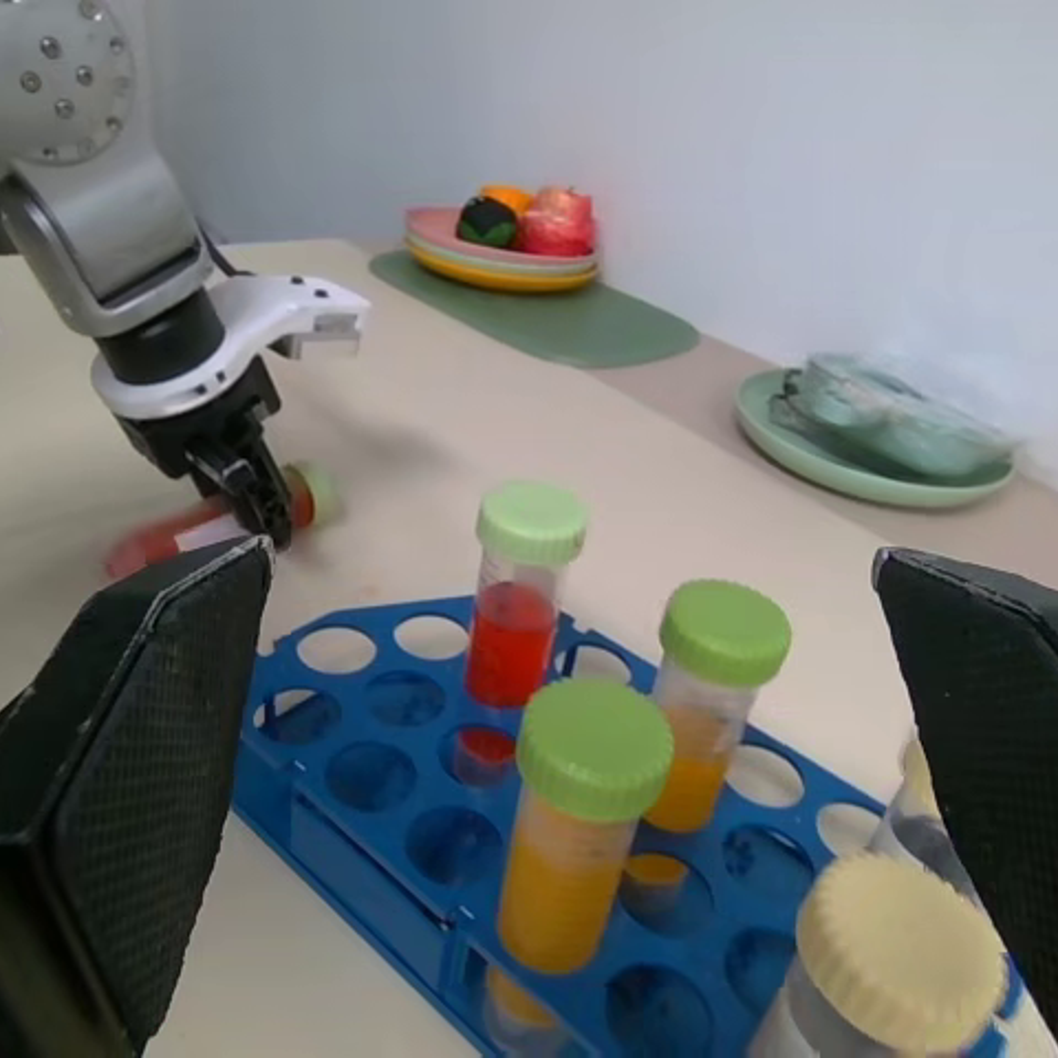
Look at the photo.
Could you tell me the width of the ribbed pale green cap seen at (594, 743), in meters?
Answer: Best guess: 0.033m.
